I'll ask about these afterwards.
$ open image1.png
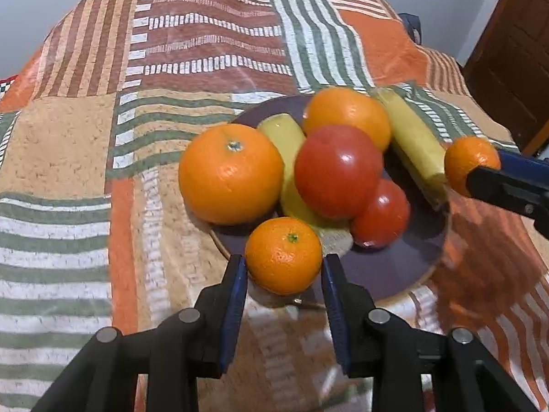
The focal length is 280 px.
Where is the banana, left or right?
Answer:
right
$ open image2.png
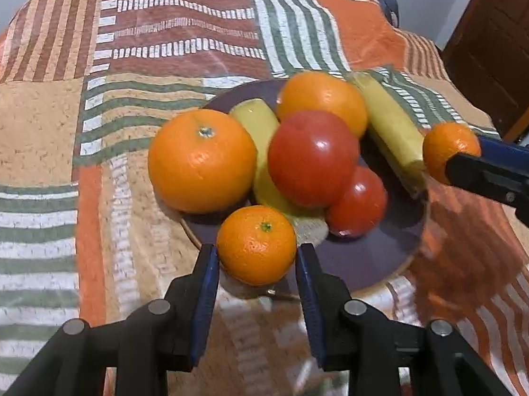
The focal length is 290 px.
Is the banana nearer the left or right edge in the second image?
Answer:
right
